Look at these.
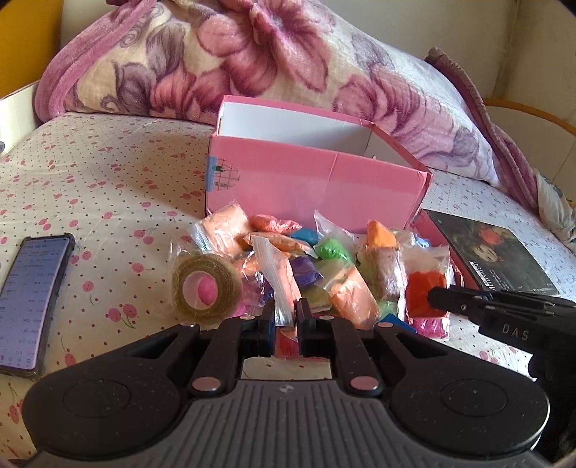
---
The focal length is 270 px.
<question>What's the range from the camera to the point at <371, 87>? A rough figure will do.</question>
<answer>21 in.</answer>
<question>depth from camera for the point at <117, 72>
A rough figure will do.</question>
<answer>18 in.</answer>
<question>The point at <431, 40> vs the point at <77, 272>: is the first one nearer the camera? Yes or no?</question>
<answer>No.</answer>
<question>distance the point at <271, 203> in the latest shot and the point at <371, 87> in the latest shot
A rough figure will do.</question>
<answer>17 in.</answer>
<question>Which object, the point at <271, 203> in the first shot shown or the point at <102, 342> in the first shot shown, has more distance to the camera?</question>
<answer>The point at <271, 203> in the first shot shown.</answer>
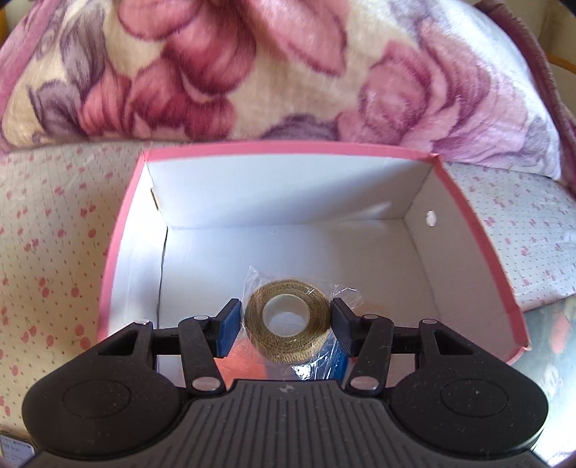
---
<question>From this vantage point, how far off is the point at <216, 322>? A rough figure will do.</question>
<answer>4 in.</answer>
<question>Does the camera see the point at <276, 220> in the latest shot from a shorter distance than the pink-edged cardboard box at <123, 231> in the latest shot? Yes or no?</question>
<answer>No.</answer>
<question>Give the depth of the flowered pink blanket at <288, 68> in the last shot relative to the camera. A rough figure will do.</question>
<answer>11 in.</answer>
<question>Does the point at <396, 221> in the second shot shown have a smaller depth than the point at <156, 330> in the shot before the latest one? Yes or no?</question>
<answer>No.</answer>
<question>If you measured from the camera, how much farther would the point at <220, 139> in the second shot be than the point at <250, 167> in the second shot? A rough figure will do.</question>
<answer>6 in.</answer>
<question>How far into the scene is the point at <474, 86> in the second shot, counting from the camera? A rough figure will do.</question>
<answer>11 in.</answer>
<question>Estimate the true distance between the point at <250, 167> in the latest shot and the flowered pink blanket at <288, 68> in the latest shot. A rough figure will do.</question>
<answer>6 in.</answer>
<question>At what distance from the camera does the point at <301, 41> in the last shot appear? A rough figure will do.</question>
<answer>10 in.</answer>
